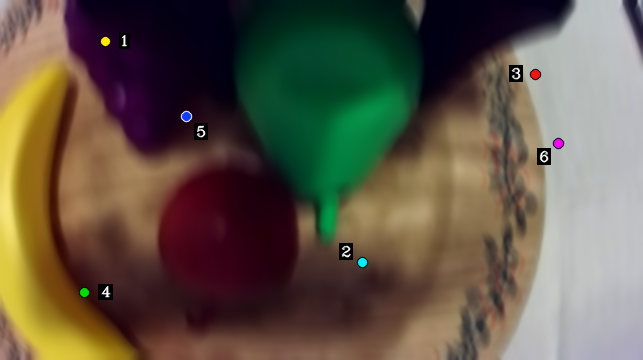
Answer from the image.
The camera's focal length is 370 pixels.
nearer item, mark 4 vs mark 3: mark 4
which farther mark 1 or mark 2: mark 2
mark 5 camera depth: 145 millimetres
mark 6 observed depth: 156 millimetres
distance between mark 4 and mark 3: 239 millimetres
